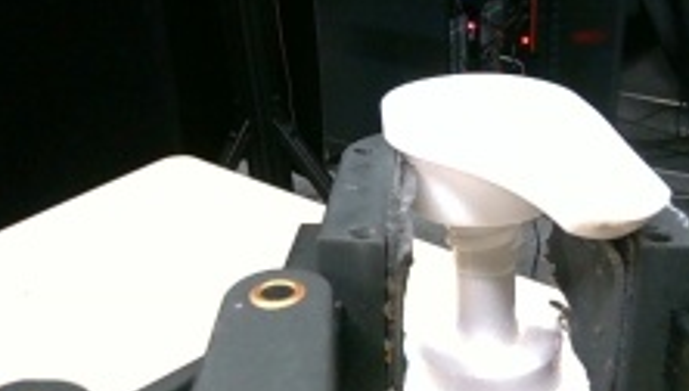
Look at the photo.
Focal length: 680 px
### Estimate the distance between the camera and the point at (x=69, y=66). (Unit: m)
1.44 metres

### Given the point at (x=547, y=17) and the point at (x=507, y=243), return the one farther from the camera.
the point at (x=547, y=17)

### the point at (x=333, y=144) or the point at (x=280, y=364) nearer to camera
the point at (x=280, y=364)

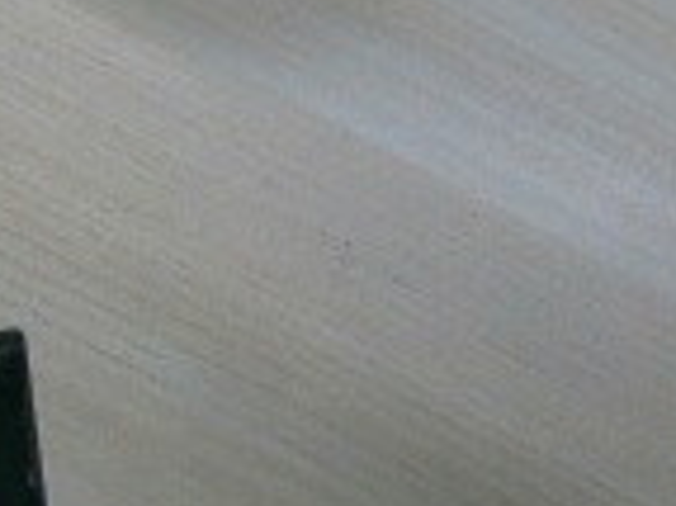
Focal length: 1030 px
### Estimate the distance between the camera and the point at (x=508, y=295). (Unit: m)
0.16 metres

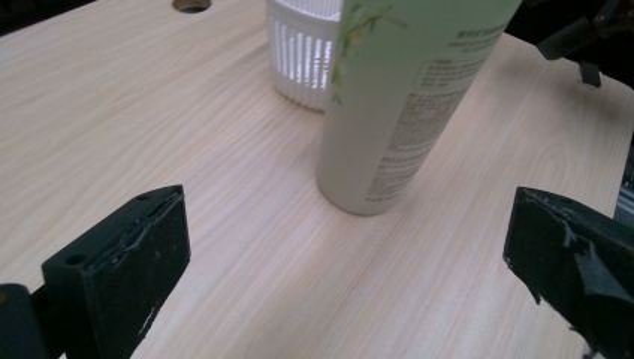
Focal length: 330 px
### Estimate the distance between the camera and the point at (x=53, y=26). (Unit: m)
0.37 metres

